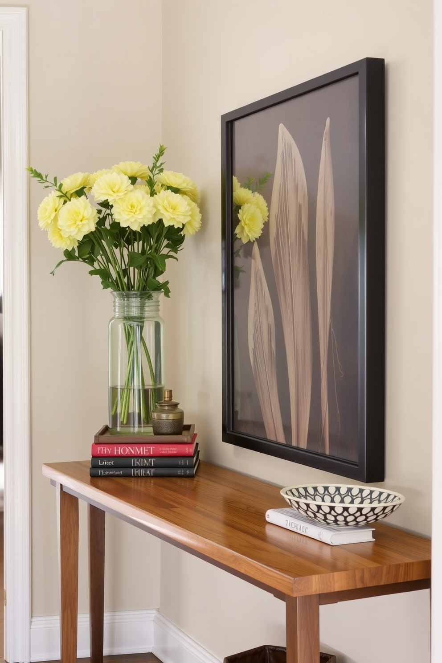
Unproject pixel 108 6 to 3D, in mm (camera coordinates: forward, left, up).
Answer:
(2775, 441, 1275)

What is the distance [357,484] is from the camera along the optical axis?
162 cm

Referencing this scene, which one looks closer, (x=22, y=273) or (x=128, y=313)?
(x=128, y=313)

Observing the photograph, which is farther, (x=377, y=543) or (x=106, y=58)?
(x=106, y=58)

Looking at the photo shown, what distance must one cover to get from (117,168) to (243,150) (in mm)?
442

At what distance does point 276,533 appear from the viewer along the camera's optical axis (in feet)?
4.70

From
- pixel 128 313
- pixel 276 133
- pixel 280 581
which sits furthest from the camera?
pixel 128 313

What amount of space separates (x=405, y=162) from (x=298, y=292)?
45 cm

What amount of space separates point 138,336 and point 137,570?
1104mm

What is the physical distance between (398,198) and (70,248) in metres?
1.11

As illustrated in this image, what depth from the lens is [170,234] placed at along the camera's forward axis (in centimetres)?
226

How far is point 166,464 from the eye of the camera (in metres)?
2.02

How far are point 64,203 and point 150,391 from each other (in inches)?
25.3

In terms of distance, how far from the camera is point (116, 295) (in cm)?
225

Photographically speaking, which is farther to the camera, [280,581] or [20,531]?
[20,531]

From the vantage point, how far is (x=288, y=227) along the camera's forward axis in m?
1.83

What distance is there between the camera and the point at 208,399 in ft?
7.85

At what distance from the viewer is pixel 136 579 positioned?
2.81 m

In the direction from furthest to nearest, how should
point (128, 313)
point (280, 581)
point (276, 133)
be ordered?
1. point (128, 313)
2. point (276, 133)
3. point (280, 581)

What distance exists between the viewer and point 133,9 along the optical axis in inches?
110

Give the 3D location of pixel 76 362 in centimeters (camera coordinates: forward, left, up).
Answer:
(277, 56, -12)

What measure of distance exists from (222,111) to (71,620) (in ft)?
5.65

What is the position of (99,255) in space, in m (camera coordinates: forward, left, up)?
(2.31, 0.40, 0.25)
